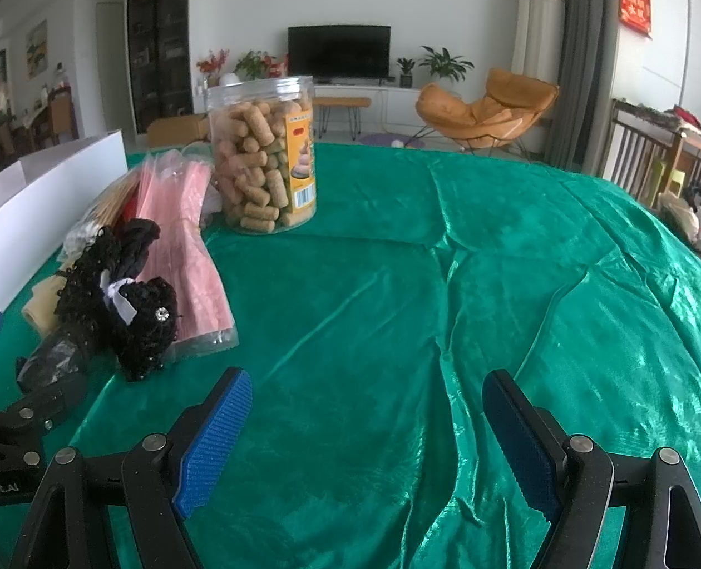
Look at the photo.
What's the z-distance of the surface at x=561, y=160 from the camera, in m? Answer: Roughly 2.119 meters.
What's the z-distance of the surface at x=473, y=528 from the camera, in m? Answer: Roughly 0.127 meters.
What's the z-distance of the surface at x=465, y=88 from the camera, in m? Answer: Roughly 2.453 meters.
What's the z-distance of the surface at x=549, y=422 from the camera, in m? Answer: Roughly 0.074 meters.
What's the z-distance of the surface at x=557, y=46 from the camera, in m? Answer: Roughly 1.799 meters.
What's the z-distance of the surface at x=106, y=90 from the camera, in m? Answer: Roughly 2.673 meters.
